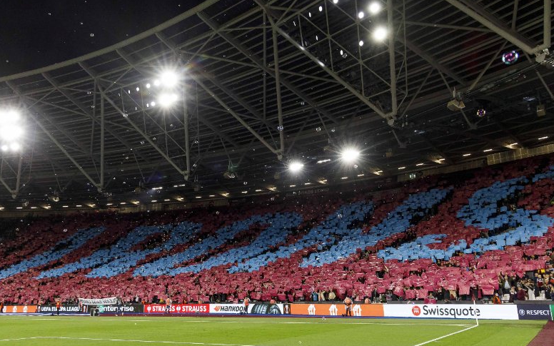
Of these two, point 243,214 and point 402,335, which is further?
point 243,214

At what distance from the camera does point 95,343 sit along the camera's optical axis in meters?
13.3

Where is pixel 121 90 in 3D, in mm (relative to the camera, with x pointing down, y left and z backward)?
(-5335, 10004, -28580)

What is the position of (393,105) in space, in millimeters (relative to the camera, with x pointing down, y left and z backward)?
(-3020, -5189, -20369)

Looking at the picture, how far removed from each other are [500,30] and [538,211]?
53.0ft

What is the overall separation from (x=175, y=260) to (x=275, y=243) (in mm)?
9540

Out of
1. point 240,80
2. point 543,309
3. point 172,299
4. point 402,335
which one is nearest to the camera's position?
point 402,335

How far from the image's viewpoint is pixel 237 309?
28880 millimetres

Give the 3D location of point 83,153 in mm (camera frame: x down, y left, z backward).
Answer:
(-1691, 16366, -37574)

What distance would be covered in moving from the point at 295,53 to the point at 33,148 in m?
26.6

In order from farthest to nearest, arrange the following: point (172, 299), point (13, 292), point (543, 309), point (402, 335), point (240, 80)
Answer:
point (13, 292), point (172, 299), point (240, 80), point (543, 309), point (402, 335)

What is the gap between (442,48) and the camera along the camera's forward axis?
21.5 m

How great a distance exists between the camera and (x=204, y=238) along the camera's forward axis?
45.0 meters

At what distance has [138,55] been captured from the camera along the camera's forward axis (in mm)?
25214

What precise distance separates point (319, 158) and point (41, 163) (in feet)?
86.1

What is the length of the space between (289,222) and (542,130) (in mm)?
21682

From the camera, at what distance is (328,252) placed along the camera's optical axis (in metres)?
34.0

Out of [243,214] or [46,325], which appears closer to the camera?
[46,325]

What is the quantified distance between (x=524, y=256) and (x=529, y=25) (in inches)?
474

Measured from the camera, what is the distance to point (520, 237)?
2624 cm

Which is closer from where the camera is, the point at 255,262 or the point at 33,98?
the point at 33,98

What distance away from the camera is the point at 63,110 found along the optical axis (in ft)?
103

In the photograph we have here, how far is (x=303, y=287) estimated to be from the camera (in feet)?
96.1
